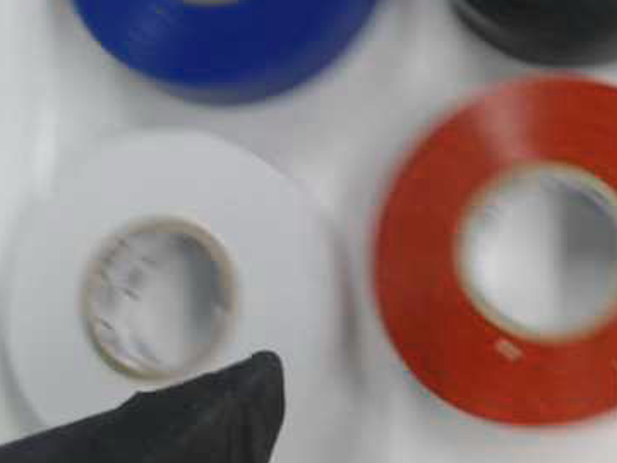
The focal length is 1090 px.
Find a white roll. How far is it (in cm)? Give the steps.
Pixel: (177, 258)
Endpoints: (6, 287), (335, 254)
Span in the image = sqrt((335 - 6)**2 + (287 - 254)**2) = 331 px
Physical span ~ 7.6 cm
Distance = focal length * physical span / span in the image = 1090 * 7.6 / 331 = 25.0 cm
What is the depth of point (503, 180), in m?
0.22
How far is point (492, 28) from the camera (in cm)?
22.7
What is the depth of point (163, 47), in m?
0.24
